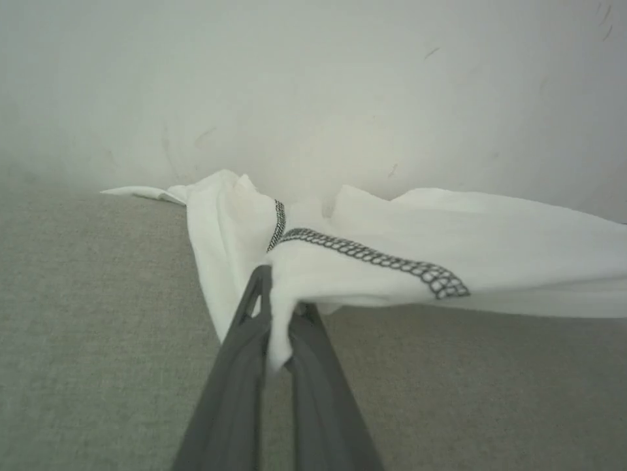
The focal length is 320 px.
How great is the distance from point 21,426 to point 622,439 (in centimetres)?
31.6

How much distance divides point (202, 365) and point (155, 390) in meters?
0.024

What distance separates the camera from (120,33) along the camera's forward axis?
0.832 feet

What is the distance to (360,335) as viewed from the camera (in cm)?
20.0

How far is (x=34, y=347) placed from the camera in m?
0.138

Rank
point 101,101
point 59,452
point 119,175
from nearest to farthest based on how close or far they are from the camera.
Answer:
1. point 59,452
2. point 101,101
3. point 119,175

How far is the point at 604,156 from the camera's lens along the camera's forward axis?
1.320ft

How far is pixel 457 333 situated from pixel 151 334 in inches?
7.60

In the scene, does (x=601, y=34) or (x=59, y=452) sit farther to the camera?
(x=601, y=34)

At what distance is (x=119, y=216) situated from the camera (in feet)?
0.737

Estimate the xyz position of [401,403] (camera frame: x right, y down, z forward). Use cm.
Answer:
(4.6, 9.0, 17.6)

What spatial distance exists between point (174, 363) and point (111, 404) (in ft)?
0.101

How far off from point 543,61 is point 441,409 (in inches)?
12.96

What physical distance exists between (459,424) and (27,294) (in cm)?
24.0

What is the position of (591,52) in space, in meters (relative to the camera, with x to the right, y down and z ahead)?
(0.265, -0.175, 0.310)

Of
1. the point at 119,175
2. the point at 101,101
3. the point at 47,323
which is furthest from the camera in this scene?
the point at 119,175

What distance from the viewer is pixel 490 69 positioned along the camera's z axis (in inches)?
12.34

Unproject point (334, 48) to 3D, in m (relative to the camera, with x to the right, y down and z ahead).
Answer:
(0.019, -0.167, 0.285)

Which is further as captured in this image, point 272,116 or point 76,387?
point 272,116

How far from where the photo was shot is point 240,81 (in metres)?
0.295

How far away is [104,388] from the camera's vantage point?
13.5 cm

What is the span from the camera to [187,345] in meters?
0.162
